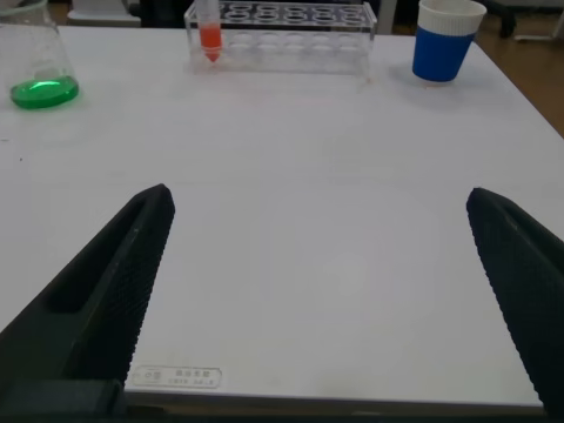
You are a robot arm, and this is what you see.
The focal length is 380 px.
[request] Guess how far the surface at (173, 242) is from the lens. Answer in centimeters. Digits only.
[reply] 29.8
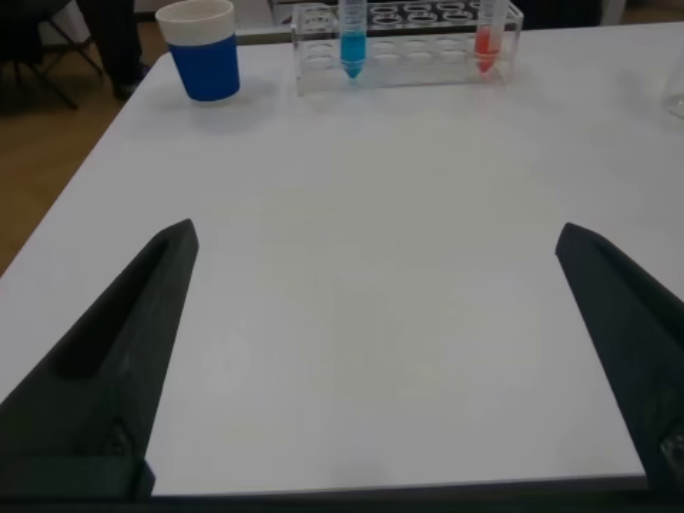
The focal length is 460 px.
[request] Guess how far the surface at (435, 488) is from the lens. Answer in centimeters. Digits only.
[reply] 21.0
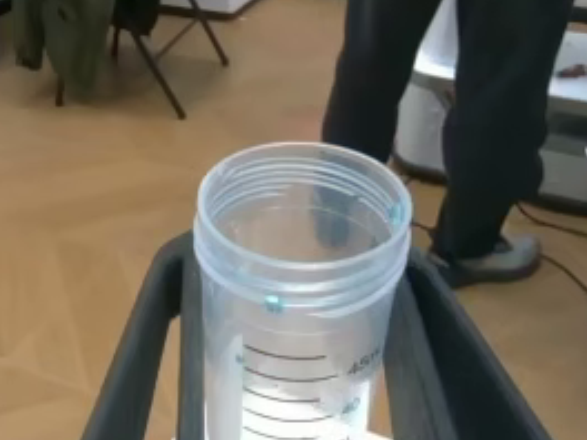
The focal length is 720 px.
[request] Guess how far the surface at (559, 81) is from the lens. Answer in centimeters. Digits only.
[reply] 173.8
